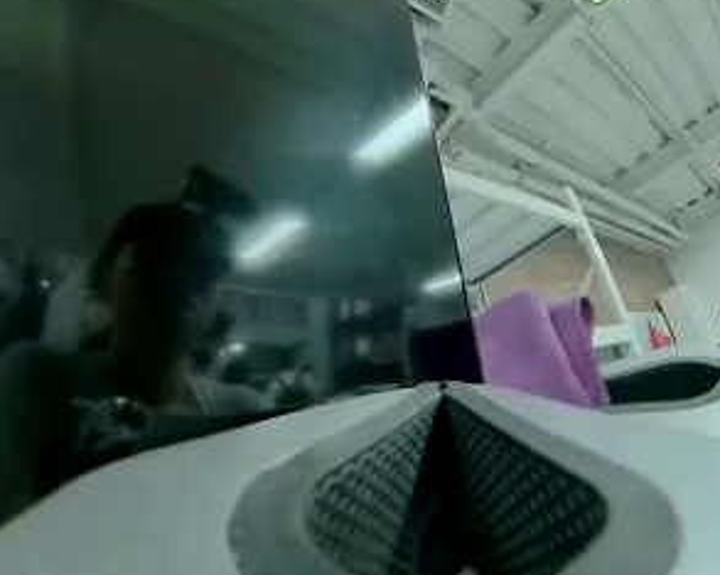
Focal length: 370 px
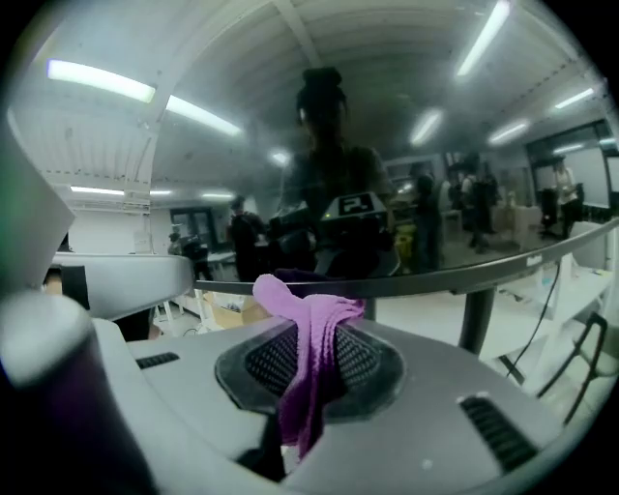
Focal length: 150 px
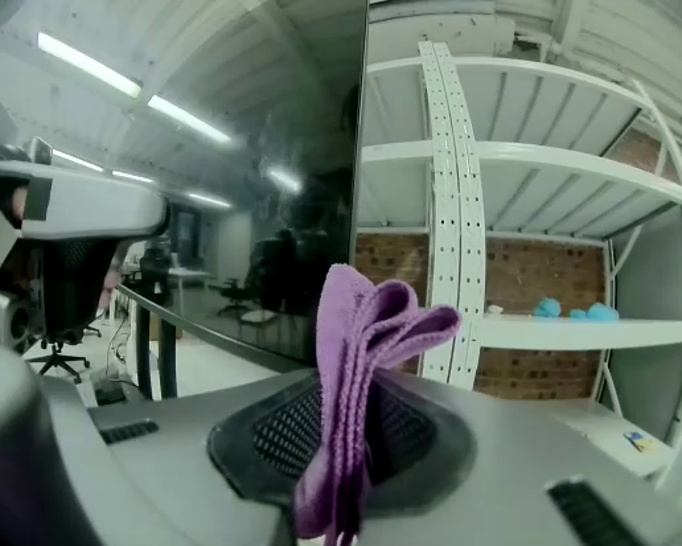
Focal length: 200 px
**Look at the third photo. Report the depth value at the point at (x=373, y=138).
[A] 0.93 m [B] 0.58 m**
[A]

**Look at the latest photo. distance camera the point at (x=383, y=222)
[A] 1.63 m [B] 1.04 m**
[B]

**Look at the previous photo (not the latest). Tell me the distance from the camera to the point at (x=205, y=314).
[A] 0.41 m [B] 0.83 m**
[B]

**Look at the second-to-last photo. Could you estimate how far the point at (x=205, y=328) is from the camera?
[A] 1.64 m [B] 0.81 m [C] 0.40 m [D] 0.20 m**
[B]

